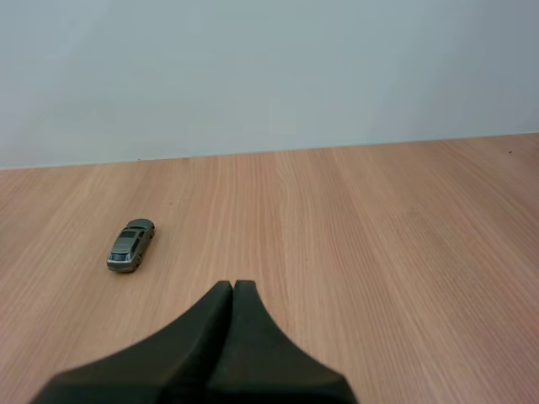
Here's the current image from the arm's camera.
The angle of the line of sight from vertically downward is 55 degrees.
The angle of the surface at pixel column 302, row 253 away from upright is 90 degrees.
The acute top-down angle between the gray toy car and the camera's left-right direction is 86 degrees.
